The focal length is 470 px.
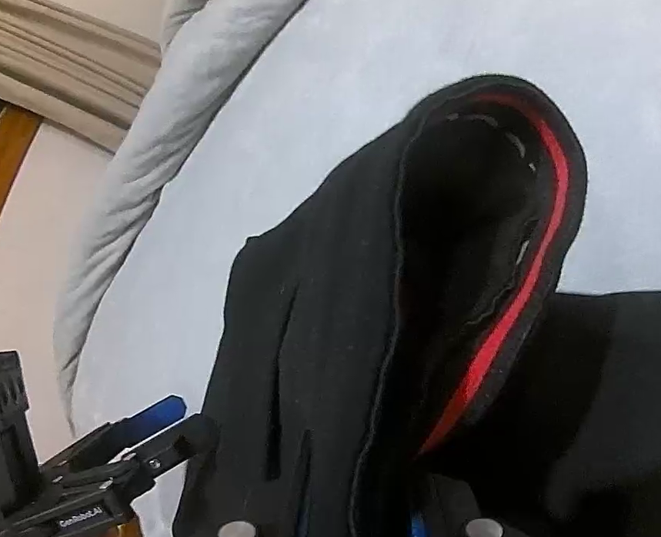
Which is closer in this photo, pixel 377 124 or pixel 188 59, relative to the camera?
pixel 377 124

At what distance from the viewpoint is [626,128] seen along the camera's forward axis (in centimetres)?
22.0

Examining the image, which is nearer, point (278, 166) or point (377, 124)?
point (377, 124)

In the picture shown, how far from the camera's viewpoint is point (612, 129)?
227 millimetres

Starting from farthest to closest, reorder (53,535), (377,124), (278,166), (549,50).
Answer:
(278,166) > (377,124) > (549,50) > (53,535)

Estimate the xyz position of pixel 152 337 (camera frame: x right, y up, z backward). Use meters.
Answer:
(-0.233, -0.086, -0.584)

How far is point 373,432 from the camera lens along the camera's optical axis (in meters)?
0.086

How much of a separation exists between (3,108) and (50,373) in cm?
82.4

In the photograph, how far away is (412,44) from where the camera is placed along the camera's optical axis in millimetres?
420

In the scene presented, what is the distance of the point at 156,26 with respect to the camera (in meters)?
1.446

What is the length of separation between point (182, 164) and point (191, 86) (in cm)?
13.7

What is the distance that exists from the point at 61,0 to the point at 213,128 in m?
1.125

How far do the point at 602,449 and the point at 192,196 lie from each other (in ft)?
2.073

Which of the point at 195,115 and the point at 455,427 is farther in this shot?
the point at 195,115

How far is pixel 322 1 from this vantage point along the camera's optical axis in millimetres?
663

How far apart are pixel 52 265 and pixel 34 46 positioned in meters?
0.685

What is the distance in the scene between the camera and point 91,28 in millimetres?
1241

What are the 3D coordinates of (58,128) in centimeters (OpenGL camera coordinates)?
(-84.0, 45.1, -124.8)

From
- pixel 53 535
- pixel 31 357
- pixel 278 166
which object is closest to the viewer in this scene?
pixel 53 535

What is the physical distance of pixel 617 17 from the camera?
0.248 metres

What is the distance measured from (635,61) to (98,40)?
4.959ft

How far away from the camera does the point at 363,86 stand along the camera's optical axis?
1.487ft

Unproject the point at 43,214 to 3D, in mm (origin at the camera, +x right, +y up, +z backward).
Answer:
(-837, 179, -1198)
